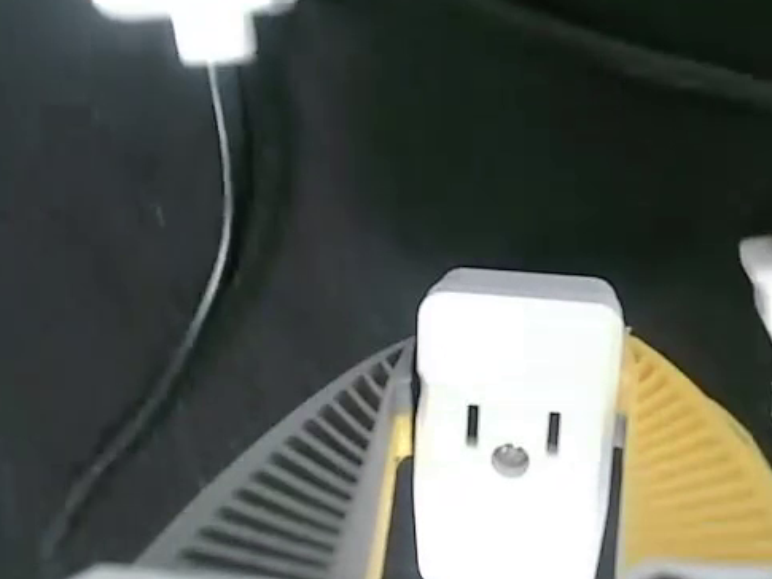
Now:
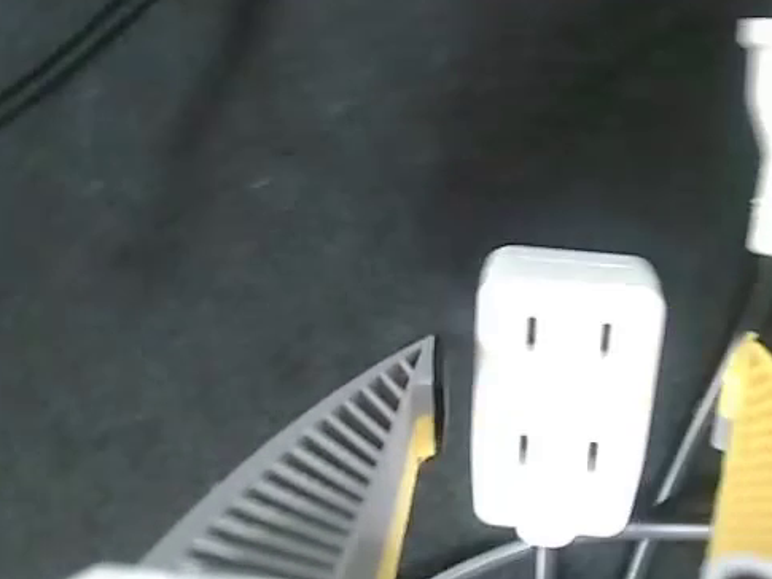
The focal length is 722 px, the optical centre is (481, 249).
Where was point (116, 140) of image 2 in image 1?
[210, 445]
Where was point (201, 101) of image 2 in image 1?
[277, 401]
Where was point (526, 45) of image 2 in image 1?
hidden
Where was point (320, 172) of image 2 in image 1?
hidden
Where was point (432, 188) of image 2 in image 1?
hidden
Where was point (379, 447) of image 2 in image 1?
on the gripper
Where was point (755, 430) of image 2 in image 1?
on the gripper
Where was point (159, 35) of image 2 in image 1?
[227, 359]
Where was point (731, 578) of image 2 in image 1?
on the gripper
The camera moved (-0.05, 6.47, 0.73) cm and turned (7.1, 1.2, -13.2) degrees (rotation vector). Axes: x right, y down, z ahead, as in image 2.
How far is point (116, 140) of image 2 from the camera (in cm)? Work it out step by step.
Match in image 1: (210, 445)
Lens distortion: small
Without the rotation = (210, 445) rotated by (-7.1, -1.2, 13.2) degrees = (132, 473)
Shift in y = 473 - 140 = 333 px
Pixels from centre = 473 - 249 = 224 px
Depth = (focal length × move down - pixels from centre × move ahead) / shift = (722 × 6.47 - 224 × 0.73) / 333 = (4671.34 - 163.52) / 333 = 4507.82 / 333 = 13.5 cm
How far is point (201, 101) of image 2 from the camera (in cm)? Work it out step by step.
Match in image 1: (277, 401)
Lens distortion: small
Without the rotation = (277, 401) rotated by (-7.1, -1.2, 13.2) degrees = (213, 443)
Shift in y = 443 - 101 = 342 px
Pixels from centre = 443 - 249 = 194 px
Depth = (focal length × move down - pixels from centre × move ahead) / shift = (722 × 6.47 - 194 × 0.73) / 342 = (4671.34 - 141.62) / 342 = 4529.72 / 342 = 13.2 cm
